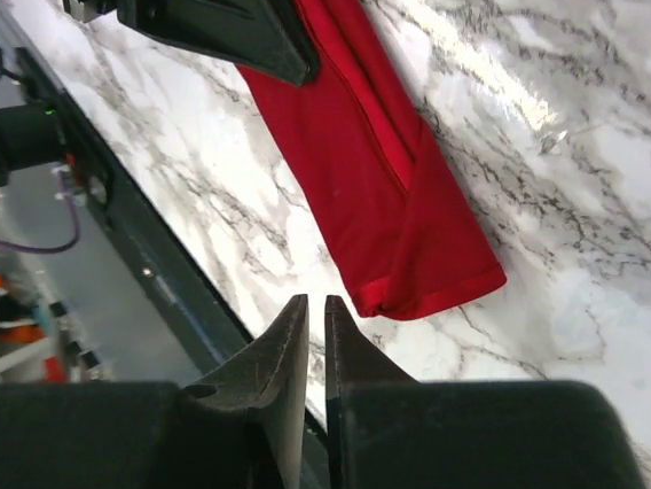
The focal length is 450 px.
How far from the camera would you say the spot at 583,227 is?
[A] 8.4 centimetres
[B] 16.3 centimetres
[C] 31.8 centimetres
[B]
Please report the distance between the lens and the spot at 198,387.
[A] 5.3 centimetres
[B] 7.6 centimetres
[B]
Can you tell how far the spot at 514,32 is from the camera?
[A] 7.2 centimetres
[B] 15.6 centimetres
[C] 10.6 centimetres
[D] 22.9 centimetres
[B]
